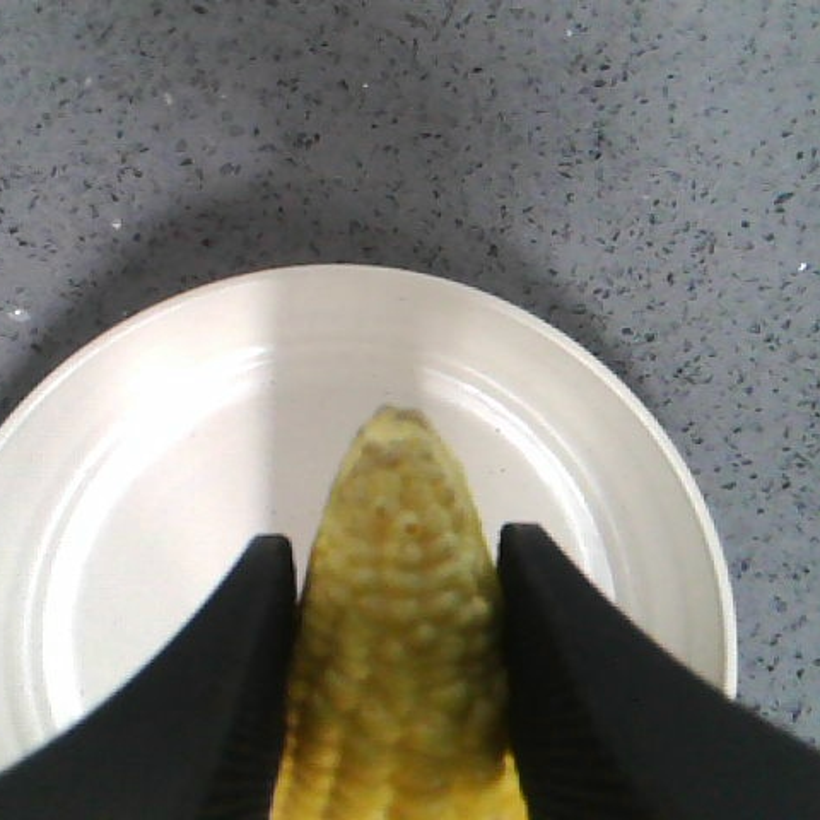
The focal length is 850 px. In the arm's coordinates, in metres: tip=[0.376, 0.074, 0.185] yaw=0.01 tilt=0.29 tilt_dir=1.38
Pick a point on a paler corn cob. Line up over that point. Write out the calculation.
Paler corn cob: pixel (398, 634)
Going straight down, the gripper lands at: (397, 578)
Error right in the picture ~ -0.002 m
Error up in the picture ~ 0.001 m
Picture right, in the arm's axes = (cos(yaw), sin(yaw)) = (cos(0.01), sin(0.01)) = (1.000, 0.010)
Picture up, in the arm's axes = (-sin(yaw), cos(yaw)) = (-0.010, 1.000)
Move = error right * picture right + error up * picture up = -0.002 * (1.000, 0.010) + 0.001 * (-0.010, 1.000) = (-0.002, 0.001) m
New position = tip + move = (0.376, 0.074) + (-0.002, 0.001) = (0.374, 0.075) m
Distance to move = sqrt((-0.002)**2 + 0.001**2) = 0.002 m
Already lined up (within 0.02 m)? 0.002 < 0.02, so yes
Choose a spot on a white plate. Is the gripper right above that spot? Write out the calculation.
White plate: pixel (106, 496)
Going straight down, the gripper lands at: (397, 578)
Error right in the picture ~ -0.066 m
Error up in the picture ~ -0.014 m, ignoring height (the point only appears above the landing spot because of the viewpoint)
Picture right, in the arm's axes = (cos(yaw), sin(yaw)) = (cos(0.01), sin(0.01)) = (1.000, 0.010)
Picture up, in the arm's axes = (-sin(yaw), cos(yaw)) = (-0.010, 1.000)
Move = error right * picture right + error up * picture up = -0.066 * (1.000, 0.010) + (-0.014) * (-0.010, 1.000) = (-0.066, -0.015) m
New position = tip + move = (0.376, 0.074) + (-0.066, -0.015) = (0.310, 0.059) m
Distance to move = sqrt((-0.066)**2 + (-0.015)**2) = 0.068 m
Lined up (within 0.02 m)? 0.068 >= 0.02, so no
